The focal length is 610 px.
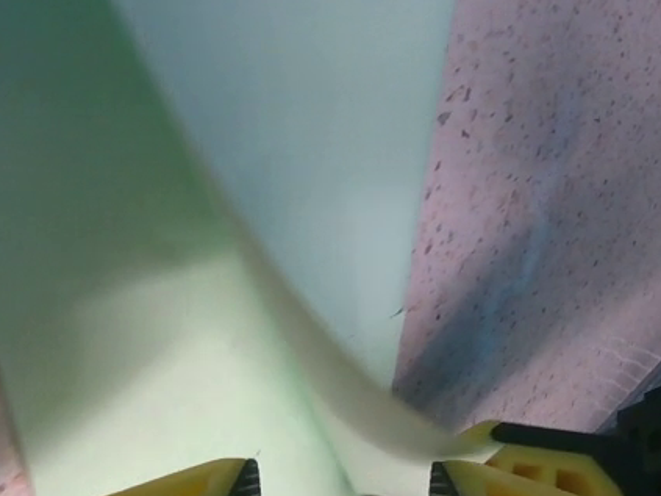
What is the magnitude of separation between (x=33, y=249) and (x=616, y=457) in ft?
0.484

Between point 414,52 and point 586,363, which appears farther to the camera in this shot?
point 586,363

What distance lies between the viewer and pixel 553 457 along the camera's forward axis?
0.516 ft

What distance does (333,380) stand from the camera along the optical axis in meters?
0.149

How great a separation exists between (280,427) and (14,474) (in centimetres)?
6.0

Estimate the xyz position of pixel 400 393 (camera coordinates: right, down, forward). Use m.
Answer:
(0.021, 0.043, 0.178)

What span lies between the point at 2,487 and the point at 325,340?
0.071 meters

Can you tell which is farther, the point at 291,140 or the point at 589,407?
the point at 589,407

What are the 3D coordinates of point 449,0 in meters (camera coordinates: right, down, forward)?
(0.025, -0.053, 0.130)

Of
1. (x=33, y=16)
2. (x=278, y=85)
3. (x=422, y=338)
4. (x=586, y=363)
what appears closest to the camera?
(x=33, y=16)

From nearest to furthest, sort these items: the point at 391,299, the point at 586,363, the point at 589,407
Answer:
the point at 391,299, the point at 586,363, the point at 589,407

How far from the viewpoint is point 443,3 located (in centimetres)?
12.9

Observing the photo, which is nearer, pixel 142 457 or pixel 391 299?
pixel 142 457

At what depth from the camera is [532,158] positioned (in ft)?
0.612

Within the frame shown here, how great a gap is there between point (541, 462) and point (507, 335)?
0.233 feet

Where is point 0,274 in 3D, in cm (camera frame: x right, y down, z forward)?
(-4.4, 0.4, 8.2)

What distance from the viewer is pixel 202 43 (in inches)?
3.60

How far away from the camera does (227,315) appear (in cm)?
11.5

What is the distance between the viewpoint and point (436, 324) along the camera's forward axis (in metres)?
0.179

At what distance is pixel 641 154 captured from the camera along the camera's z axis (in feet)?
0.866

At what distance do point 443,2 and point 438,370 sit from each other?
0.110 m

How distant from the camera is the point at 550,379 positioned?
0.939ft
